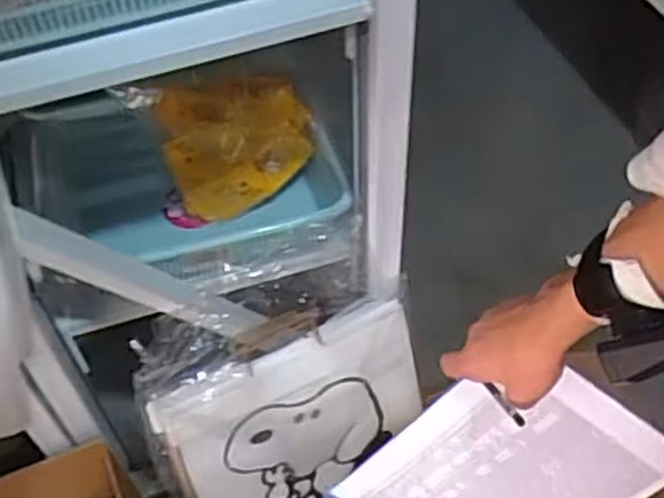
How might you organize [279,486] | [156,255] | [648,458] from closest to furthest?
[648,458], [156,255], [279,486]

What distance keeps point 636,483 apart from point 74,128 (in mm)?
771

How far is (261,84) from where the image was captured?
1063 millimetres

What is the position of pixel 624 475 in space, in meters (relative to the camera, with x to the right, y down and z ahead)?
(0.267, 0.209, 0.748)

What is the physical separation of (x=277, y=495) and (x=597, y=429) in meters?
0.524

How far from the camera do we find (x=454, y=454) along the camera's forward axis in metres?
0.774

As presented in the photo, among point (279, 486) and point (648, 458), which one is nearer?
point (648, 458)

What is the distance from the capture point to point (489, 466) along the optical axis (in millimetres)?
772

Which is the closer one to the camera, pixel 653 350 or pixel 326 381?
pixel 653 350

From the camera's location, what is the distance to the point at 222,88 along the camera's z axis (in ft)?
3.453

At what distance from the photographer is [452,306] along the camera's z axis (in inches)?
69.46

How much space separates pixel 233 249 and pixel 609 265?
0.544 metres

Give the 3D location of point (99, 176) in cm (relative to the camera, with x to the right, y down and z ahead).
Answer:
(-32.7, -10.1, 110.8)

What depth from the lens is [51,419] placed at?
3.401 feet

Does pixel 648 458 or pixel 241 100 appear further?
pixel 241 100

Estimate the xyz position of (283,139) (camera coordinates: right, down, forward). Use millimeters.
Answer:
(-67, -148, 1087)

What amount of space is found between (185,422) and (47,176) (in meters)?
0.386

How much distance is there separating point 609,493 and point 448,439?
15.8cm

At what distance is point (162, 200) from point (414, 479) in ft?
1.949

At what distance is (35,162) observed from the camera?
1.046 metres

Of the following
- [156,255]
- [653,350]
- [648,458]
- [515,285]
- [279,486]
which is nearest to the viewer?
[653,350]

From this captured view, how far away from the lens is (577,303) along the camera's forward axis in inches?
23.13

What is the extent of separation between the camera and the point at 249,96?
1.062 metres
